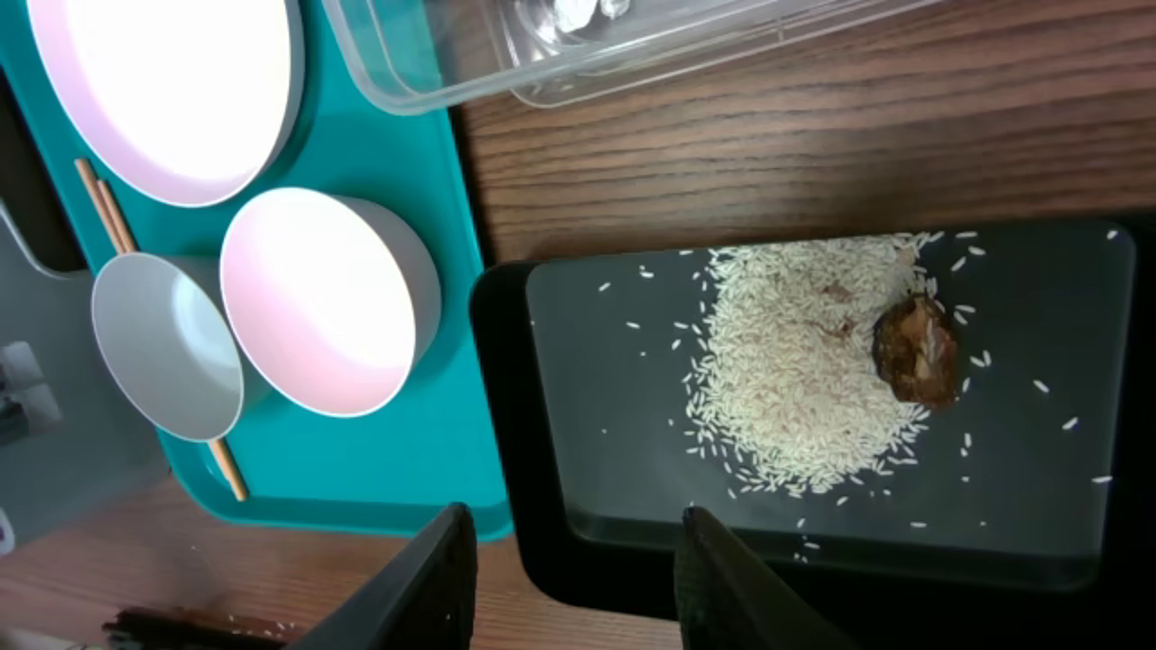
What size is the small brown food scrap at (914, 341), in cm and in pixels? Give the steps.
Actual size ≈ 4.2 cm
Edge pixels: (914, 295), (914, 401)
Apparent size = 401 - 295 = 106 px
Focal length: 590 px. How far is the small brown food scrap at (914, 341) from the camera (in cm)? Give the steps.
Distance = focal length * actual size / apparent size = 590 * 4.2 / 106 = 23.4 cm
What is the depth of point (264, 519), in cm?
41.2
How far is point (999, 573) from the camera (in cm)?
26.5
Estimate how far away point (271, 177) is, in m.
0.34
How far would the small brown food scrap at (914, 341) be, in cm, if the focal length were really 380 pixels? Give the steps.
Distance = focal length * actual size / apparent size = 380 * 4.2 / 106 = 15.1 cm
